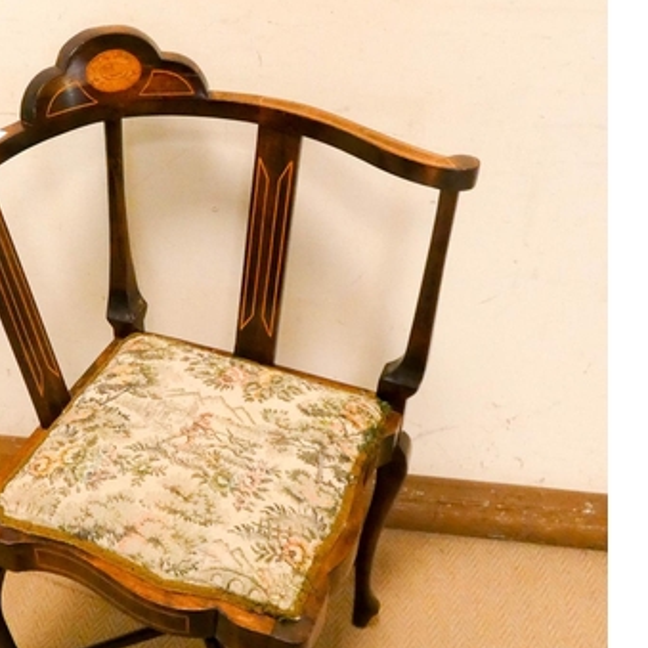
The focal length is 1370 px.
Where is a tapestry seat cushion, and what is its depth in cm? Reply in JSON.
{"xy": [199, 473], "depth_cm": 147.3}
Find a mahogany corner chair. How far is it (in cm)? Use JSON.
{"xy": [169, 411], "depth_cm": 154.4}
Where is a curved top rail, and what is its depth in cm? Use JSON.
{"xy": [106, 96], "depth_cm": 150.8}
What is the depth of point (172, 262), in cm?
178.9
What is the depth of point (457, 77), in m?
1.57
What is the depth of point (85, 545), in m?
1.45
